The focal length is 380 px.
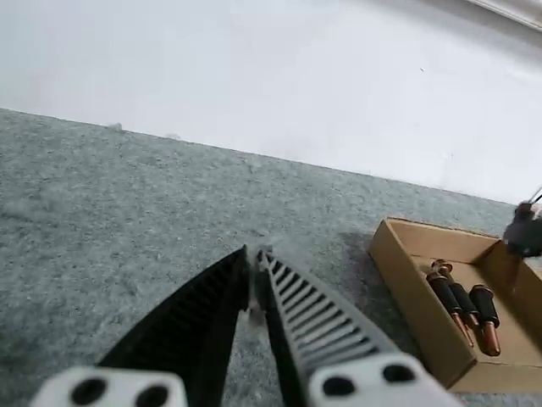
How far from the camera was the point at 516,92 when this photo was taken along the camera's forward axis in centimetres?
49.1

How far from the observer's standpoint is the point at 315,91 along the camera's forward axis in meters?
0.45

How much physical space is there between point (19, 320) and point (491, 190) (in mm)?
609

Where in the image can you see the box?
(415, 288)

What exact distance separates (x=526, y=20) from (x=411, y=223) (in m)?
0.29

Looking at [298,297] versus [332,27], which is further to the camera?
[332,27]

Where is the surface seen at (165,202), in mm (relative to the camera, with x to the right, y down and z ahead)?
(-87, -3, 318)

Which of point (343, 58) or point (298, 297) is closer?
point (298, 297)

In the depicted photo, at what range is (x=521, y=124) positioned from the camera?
52.0 centimetres

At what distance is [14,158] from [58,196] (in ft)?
0.18

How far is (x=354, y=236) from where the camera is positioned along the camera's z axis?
359 mm

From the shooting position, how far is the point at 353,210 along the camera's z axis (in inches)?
15.59

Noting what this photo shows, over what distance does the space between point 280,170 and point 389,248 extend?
14.5 centimetres

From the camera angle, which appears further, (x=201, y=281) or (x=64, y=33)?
(x=64, y=33)

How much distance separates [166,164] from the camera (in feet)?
1.19

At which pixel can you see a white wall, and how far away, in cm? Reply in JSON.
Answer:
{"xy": [271, 76], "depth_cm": 43.0}

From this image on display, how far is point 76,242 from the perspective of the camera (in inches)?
10.17

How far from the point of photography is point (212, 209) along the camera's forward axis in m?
0.33

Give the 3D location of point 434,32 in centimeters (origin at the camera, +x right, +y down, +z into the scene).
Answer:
(18.4, -19.3, 42.9)
